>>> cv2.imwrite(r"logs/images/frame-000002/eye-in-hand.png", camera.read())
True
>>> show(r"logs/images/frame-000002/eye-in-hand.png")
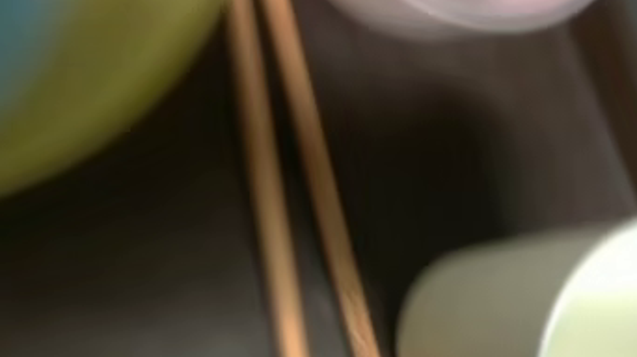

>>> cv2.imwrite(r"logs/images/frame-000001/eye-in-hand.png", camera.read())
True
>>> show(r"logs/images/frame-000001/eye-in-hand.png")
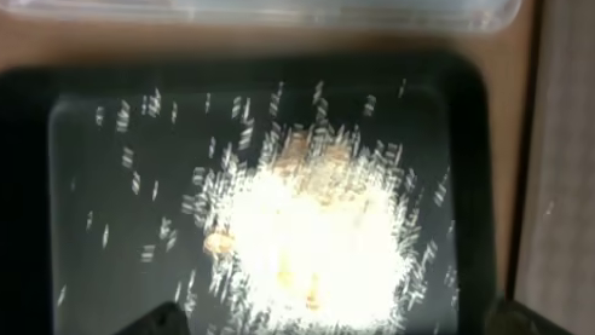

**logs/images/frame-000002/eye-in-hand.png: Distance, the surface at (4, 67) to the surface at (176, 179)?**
The straight-line distance between the surface at (4, 67) and the surface at (176, 179) is 50 mm.

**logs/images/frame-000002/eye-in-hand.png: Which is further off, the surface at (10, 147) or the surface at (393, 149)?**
Between the surface at (10, 147) and the surface at (393, 149), the more distant from the lens is the surface at (393, 149).

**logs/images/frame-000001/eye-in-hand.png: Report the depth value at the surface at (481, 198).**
Measured from the camera, the surface at (481, 198) is 208 mm away.

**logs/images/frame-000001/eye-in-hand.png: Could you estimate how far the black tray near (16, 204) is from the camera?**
From where the picture was taken, the black tray near (16, 204) is about 234 mm away.

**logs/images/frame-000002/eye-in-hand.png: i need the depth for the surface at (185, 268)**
Relative to the camera, the surface at (185, 268) sits at a depth of 172 mm.

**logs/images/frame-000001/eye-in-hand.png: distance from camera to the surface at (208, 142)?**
Judging by eye, the surface at (208, 142) is 248 mm from the camera.

